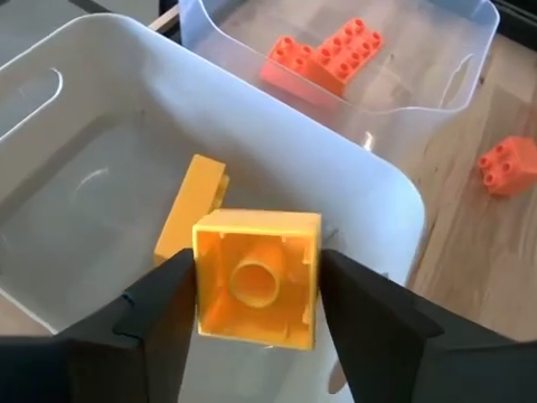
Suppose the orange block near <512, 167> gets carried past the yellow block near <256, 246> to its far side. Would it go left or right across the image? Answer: left
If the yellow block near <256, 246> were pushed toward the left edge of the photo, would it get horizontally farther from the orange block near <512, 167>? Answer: yes
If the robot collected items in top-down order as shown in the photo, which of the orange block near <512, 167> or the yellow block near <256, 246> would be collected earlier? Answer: the orange block
